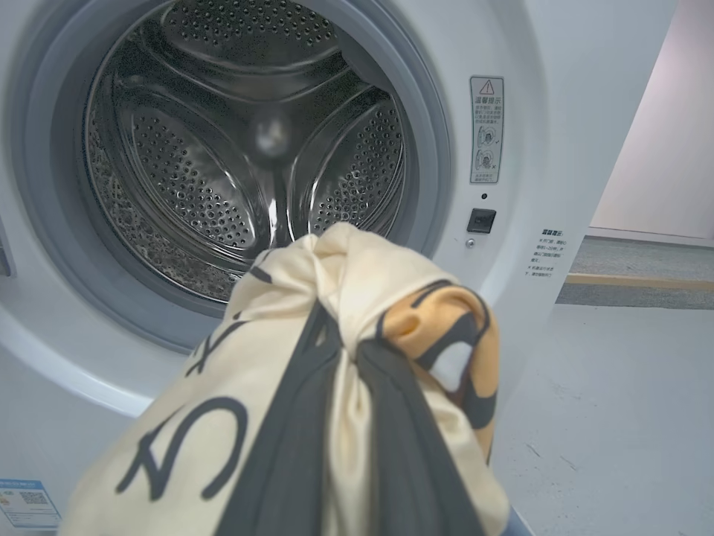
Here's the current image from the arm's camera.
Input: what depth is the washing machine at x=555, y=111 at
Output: The washing machine at x=555, y=111 has a depth from the camera of 26.7 centimetres.
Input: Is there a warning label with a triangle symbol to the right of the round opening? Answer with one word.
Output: Yes
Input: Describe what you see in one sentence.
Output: My dark gripper is holding a bunched-up cream cloth with black markings and an orange patch in front of an open front-loading washing machine with an empty metal drum.
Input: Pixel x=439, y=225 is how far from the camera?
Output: In camera coordinates, pixel x=439, y=225 has a depth of 31.9 centimetres.
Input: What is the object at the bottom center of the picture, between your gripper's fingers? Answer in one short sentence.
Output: It is a cream-colored piece of cloth with black markings.
